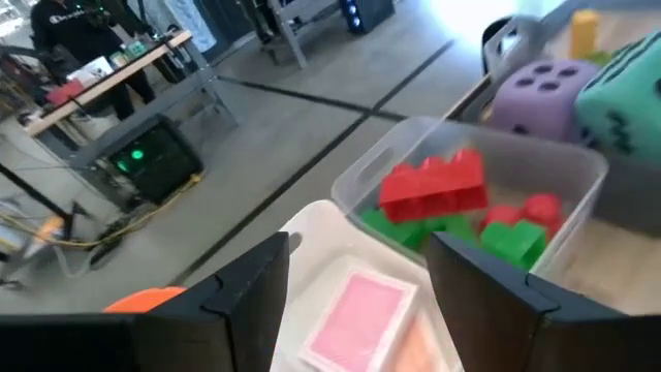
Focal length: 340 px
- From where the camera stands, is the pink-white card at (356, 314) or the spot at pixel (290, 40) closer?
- the pink-white card at (356, 314)
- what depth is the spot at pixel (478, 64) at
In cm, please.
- ~221 cm
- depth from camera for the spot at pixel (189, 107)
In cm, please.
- ~310 cm
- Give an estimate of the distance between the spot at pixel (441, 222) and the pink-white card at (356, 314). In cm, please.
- ~11 cm
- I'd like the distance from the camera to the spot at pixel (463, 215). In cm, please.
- ~30 cm
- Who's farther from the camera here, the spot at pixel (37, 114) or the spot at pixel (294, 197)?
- the spot at pixel (37, 114)
